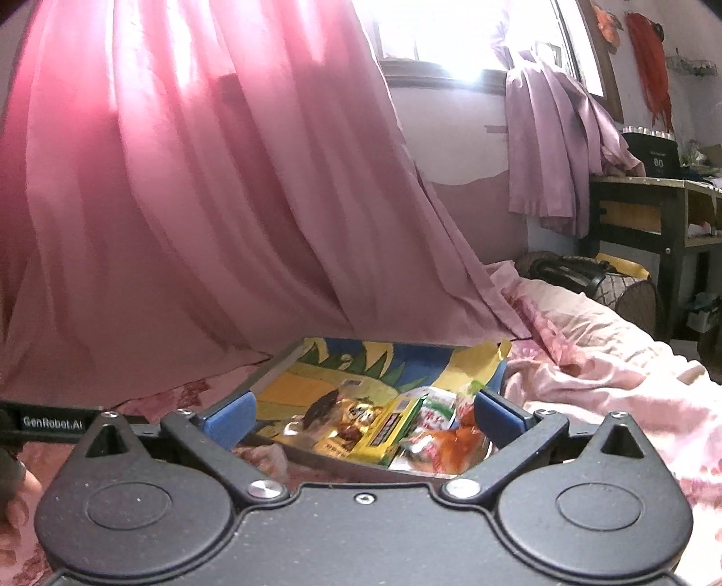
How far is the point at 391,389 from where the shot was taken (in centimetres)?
48.3

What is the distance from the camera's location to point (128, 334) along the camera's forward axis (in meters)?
0.580

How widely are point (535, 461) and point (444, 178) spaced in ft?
2.563

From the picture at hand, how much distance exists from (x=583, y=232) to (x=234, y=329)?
36.34 inches

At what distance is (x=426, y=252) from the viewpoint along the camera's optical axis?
0.667 meters

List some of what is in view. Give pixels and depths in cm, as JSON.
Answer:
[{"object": "tray", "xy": [280, 361], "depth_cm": 56.4}]

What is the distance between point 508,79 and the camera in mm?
685

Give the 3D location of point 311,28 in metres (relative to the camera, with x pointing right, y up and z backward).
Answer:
(-0.112, 0.608, -0.528)

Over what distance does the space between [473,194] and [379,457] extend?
0.682m

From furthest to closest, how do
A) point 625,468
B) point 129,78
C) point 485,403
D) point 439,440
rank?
1. point 129,78
2. point 439,440
3. point 485,403
4. point 625,468

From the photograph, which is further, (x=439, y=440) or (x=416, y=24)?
(x=416, y=24)

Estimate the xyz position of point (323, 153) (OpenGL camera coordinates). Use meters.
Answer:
(-0.080, 0.313, -0.612)

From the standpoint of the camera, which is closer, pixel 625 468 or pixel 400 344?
pixel 625 468

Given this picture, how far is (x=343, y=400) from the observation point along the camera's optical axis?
42.2cm

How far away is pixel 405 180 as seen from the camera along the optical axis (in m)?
0.588

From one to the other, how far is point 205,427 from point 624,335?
530mm

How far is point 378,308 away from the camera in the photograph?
71.8cm

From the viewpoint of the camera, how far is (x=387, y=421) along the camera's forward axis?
361 mm
